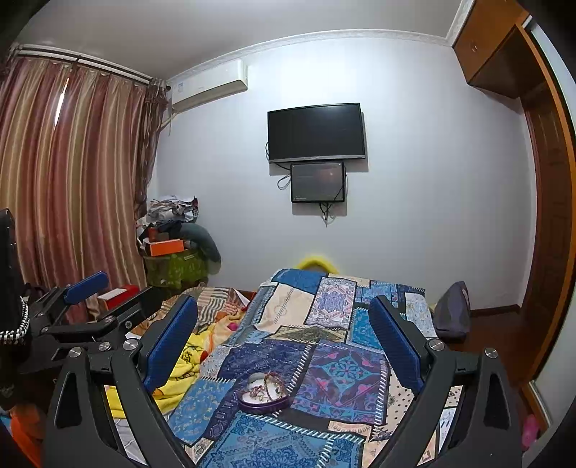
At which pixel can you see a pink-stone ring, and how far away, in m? There isn't a pink-stone ring in this view.
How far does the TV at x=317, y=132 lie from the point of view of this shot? Depth: 1.50 m.
